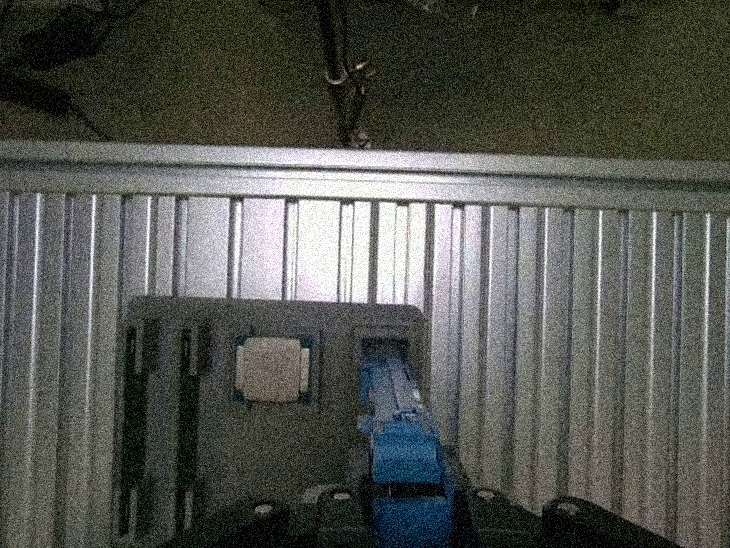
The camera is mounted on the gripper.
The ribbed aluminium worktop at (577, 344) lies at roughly 12.8 inches from the camera.
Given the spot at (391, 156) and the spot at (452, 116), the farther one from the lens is the spot at (452, 116).
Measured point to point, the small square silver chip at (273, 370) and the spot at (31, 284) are 7.4 inches apart.
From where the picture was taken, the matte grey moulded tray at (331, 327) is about 12.4 inches away.
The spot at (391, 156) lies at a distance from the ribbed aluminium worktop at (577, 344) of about 7.5 inches.
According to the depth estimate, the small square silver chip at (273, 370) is 11.8 inches from the camera.
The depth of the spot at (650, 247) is 13.0 inches.
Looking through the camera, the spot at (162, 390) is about 12.2 inches away.
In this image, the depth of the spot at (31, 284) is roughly 12.7 inches.
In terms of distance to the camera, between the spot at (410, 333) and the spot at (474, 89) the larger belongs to the spot at (474, 89).
